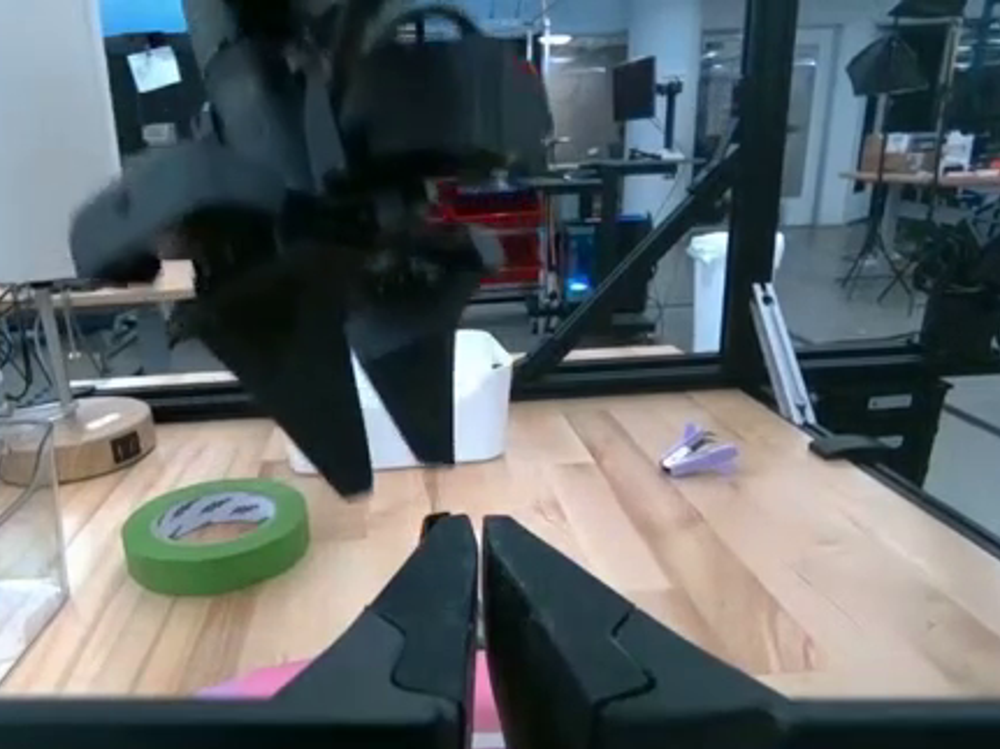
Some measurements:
Operator: Gripper frame: the green tape at (177, 566)'s up/down offset from the tool axis? In centimeters, please.
Robot: down 17.8 centimeters
Operator: Find the depth of the green tape at (177, 566). In centimeters, please.
Robot: 45.0 centimeters
Operator: How far to the side of the end effector does the green tape at (177, 566) lie? In centimeters, please.
Robot: left 15.2 centimeters
